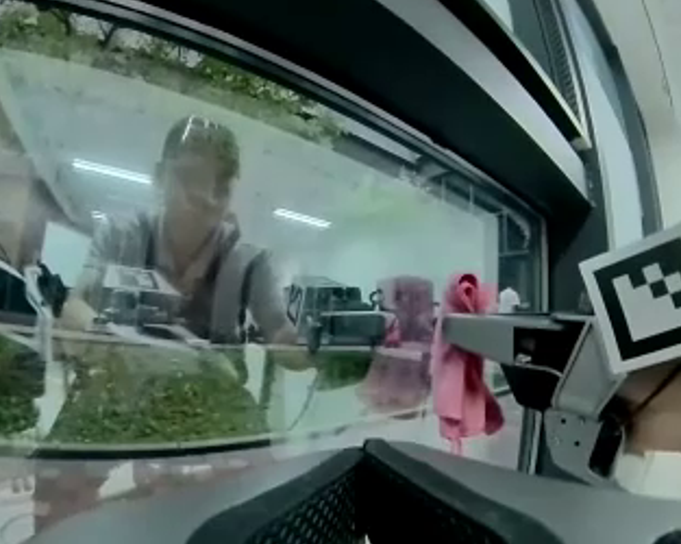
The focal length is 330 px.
(1) Given 20 inches, is the cloth @ (464, 366) nearer the camera than that?
A. No B. Yes
Solution: B. Yes
(2) Estimate the camera's range to point (416, 133).
A. 11.4 inches B. 5.6 inches C. 2.8 inches
Solution: A. 11.4 inches
(3) Give the depth of point (553, 155) relative to the camera.
A. 11.8 inches B. 4.5 inches C. 19.2 inches D. 7.3 inches
Solution: A. 11.8 inches
(4) Any idea how far the cloth @ (464, 366) is from point (634, 371)?
A. 4.9 inches B. 3.5 inches
Solution: A. 4.9 inches
(5) quick check: point (244, 51) or point (634, 371) closer to cam?
A. point (244, 51) B. point (634, 371)
Solution: B. point (634, 371)
